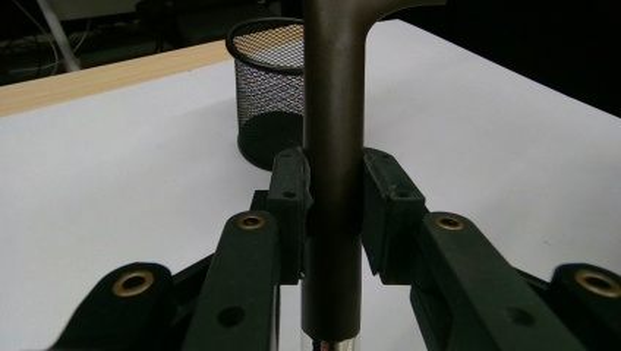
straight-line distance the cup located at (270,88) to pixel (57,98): 11.1 inches
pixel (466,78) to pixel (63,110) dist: 18.8 inches
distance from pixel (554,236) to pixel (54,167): 16.1 inches
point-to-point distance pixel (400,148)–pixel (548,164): 6.1 inches
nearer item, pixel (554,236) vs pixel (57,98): pixel (554,236)
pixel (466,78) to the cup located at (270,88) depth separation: 8.6 inches
